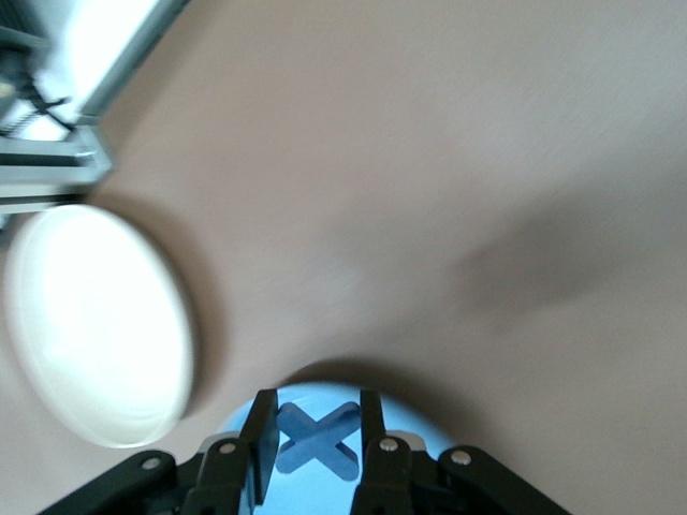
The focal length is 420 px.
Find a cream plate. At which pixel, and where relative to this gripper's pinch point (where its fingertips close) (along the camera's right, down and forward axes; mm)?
(97,322), offset (-190, -9, 168)

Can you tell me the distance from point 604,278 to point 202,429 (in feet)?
0.971

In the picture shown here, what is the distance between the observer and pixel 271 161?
0.256m

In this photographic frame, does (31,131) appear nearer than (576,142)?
No

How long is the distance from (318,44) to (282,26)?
0.025 metres

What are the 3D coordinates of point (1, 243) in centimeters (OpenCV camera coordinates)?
(-29.3, -1.4, 35.0)

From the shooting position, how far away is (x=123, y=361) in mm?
326

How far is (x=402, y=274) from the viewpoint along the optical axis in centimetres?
23.8

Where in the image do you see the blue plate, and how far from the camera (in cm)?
(417, 417), 24.1 cm

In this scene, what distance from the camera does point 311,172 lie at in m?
0.247

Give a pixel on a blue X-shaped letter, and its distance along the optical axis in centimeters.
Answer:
(319, 438), 14.8 centimeters

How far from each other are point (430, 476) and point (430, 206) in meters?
0.146

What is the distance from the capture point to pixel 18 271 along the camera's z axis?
0.338 m

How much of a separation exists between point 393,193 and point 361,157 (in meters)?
0.028

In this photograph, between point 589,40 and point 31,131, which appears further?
point 31,131

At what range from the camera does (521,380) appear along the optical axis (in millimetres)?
223

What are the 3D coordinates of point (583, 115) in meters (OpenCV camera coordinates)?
(0.110, -0.067, 0.191)

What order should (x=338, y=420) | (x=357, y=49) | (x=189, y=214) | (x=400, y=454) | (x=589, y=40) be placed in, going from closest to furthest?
(x=400, y=454)
(x=338, y=420)
(x=589, y=40)
(x=357, y=49)
(x=189, y=214)

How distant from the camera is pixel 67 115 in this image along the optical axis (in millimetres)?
283

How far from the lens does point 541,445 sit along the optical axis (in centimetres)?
22.5
